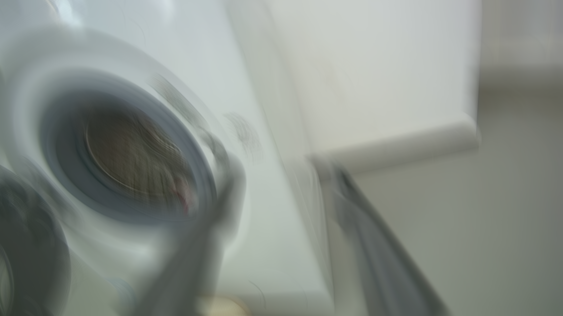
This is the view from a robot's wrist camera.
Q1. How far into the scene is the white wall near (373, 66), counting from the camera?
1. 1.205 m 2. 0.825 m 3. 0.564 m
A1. 2

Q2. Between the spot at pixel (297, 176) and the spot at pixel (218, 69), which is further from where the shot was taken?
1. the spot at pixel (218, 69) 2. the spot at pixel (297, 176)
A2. 2

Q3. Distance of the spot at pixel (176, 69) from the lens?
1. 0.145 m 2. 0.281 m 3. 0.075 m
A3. 2

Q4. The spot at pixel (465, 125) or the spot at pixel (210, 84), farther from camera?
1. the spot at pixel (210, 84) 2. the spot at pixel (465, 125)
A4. 2

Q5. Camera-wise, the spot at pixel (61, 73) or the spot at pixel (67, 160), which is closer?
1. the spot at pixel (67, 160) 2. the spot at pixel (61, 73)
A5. 2

